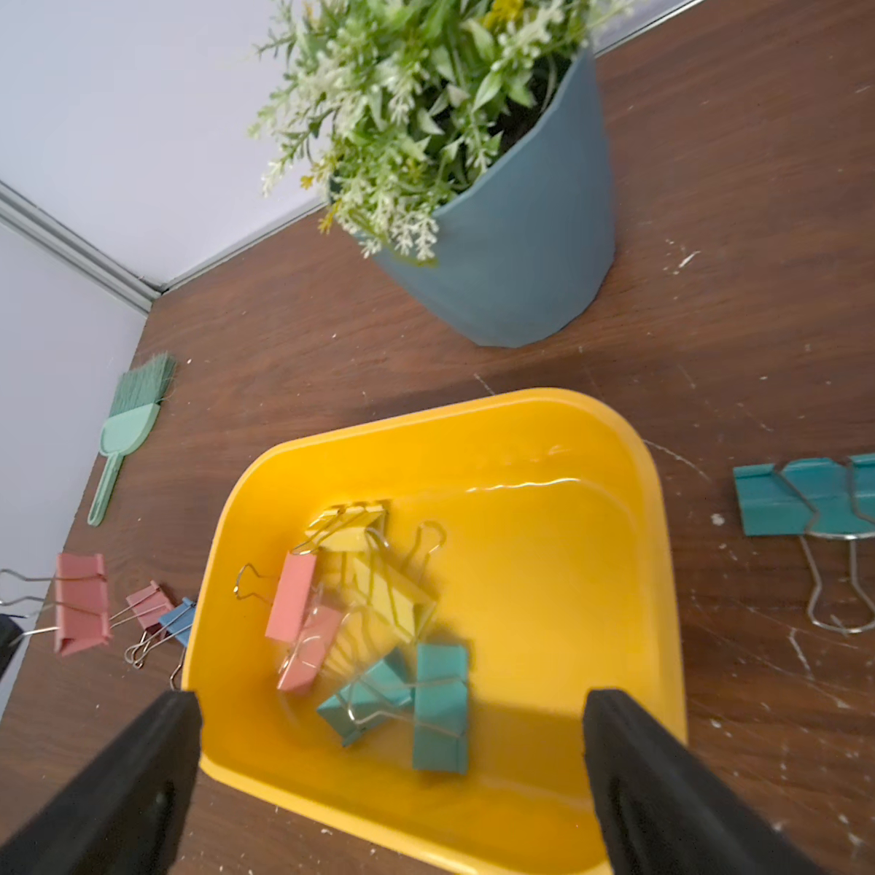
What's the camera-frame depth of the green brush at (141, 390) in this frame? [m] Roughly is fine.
0.62

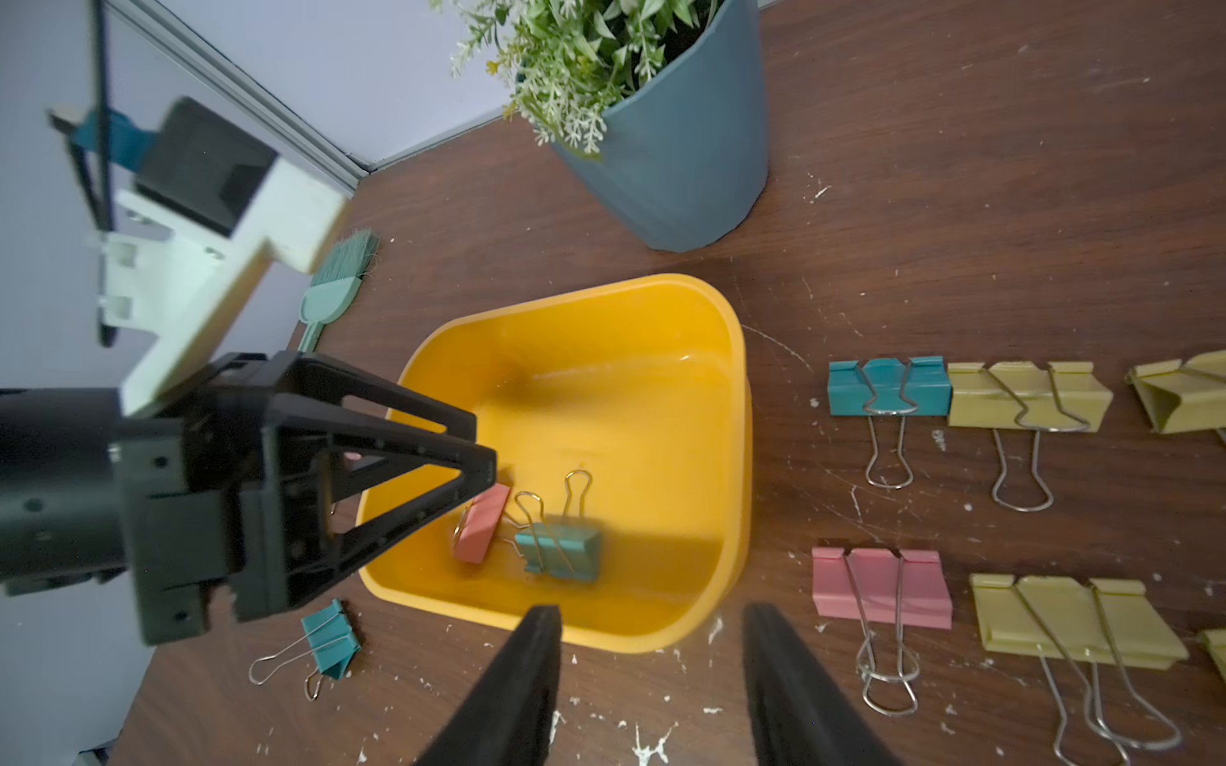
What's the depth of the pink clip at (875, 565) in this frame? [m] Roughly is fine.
0.19

